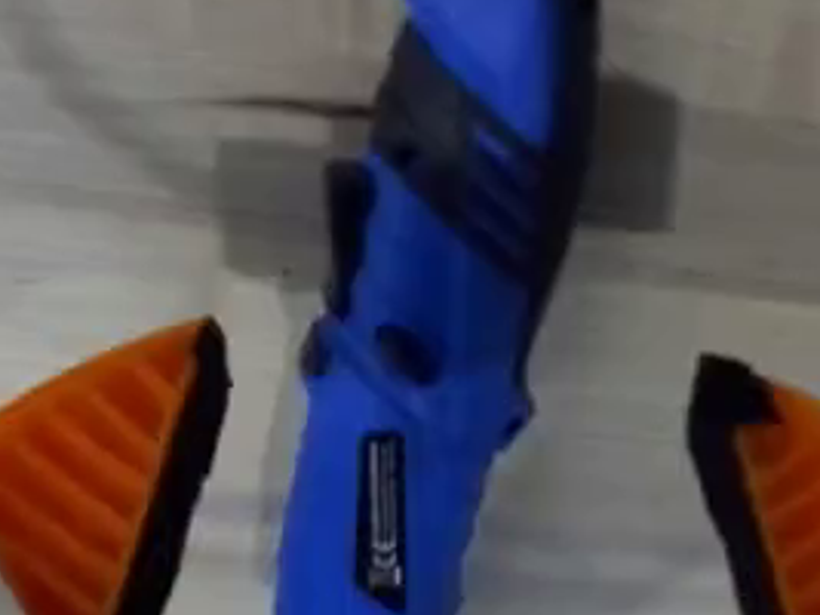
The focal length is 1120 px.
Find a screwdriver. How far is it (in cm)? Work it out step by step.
Position in the image: (437, 339)
Edge pixels: (327, 295), (534, 342)
Span in the image = sqrt((534 - 327)^2 + (342 - 295)^2) = 212 px
Actual span: about 4.7 cm
Depth = focal length * actual span / span in the image = 1120 * 4.7 / 212 = 24.8 cm
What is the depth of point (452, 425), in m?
0.25
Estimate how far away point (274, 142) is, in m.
0.26
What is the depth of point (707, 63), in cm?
25.5
